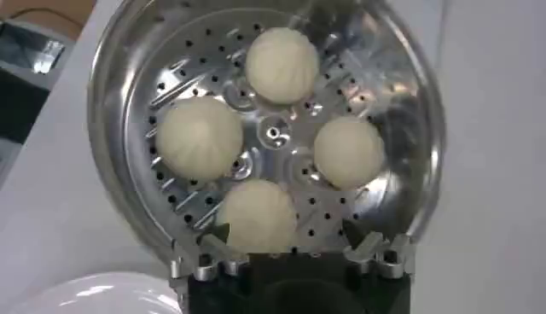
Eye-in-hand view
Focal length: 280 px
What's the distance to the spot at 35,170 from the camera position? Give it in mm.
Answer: 354 millimeters
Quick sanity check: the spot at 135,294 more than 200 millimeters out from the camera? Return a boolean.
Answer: true
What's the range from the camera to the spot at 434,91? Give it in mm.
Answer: 257 millimeters
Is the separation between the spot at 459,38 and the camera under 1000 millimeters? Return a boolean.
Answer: true
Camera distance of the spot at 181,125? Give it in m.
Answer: 0.22 meters
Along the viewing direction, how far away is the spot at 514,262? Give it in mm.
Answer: 495 millimeters
